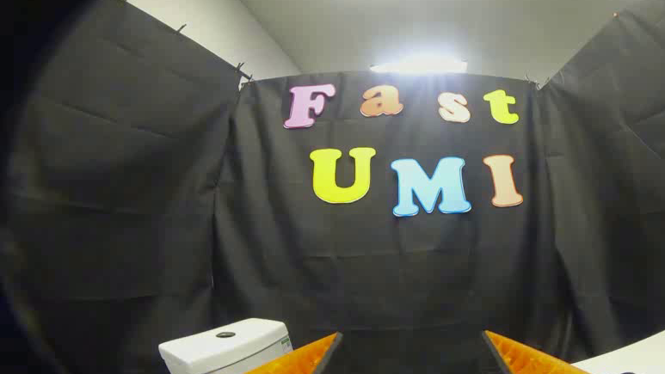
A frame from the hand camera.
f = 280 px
Please tell me whether the spot at pixel (504, 21) or the spot at pixel (378, 170) is farther from the camera.
Answer:
I think the spot at pixel (504, 21).
distance from camera to the spot at pixel (397, 134), in feet?
Answer:
4.5 ft, roughly.
Okay, how far behind the spot at pixel (215, 285) does the spot at pixel (335, 162) sit, in feet?
Answer:
Estimated 0.7 ft.
does the spot at pixel (497, 60) sit closer to the lens than the spot at pixel (266, 258) does
(yes/no)
Answer:
No.
Calculate the distance from the spot at pixel (266, 258) to the spot at pixel (497, 60). Measure in feet.
Answer:
It's about 11.4 ft.
How far from the spot at pixel (378, 170) is the spot at pixel (215, 285), in feet?
Answer:
That's roughly 3.2 ft.
